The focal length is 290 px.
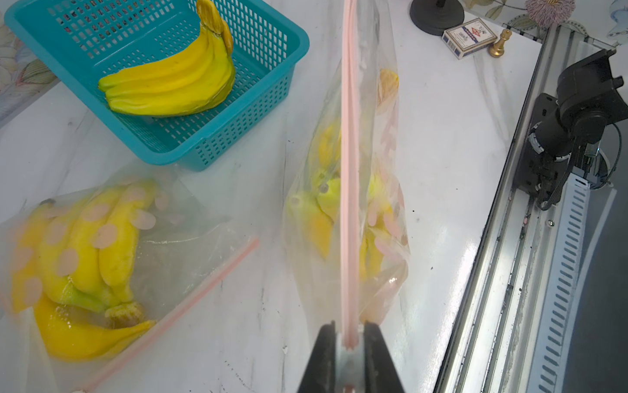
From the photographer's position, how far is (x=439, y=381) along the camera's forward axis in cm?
34.5

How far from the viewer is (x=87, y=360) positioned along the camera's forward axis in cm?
34.2

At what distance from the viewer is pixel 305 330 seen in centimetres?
37.2

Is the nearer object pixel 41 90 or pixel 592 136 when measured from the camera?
pixel 592 136

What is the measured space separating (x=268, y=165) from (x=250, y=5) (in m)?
0.23

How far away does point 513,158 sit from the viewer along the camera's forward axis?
44.3 centimetres

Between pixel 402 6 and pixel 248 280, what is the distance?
1.891ft

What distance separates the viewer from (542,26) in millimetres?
572

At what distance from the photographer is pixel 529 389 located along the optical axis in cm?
33.4

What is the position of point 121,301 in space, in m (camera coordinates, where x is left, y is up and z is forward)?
(0.204, -0.104, 0.353)

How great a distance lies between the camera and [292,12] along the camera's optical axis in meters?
0.58

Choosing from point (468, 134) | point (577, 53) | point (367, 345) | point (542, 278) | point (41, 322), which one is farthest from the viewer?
point (577, 53)

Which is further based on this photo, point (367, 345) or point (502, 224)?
point (502, 224)

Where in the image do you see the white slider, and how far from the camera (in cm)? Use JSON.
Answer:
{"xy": [349, 362], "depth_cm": 8.5}

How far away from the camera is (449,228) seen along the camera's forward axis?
1.336 ft

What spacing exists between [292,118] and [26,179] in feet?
1.24

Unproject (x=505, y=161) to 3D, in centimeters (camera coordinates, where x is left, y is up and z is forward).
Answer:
(-31.5, 5.4, 44.2)

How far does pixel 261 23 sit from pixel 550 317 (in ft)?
1.86
